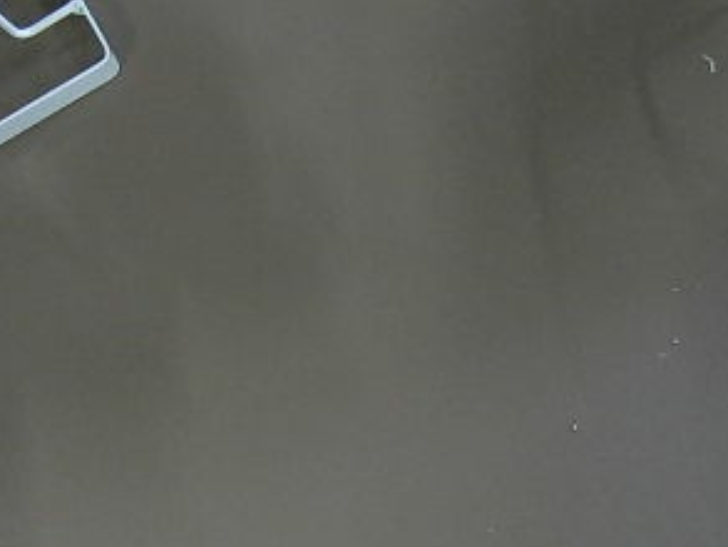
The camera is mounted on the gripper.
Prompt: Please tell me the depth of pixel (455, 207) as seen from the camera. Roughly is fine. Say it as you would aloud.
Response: forty-four centimetres

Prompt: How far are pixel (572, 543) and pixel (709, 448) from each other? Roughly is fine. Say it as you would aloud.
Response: six centimetres

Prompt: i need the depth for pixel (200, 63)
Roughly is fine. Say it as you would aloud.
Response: forty-six centimetres

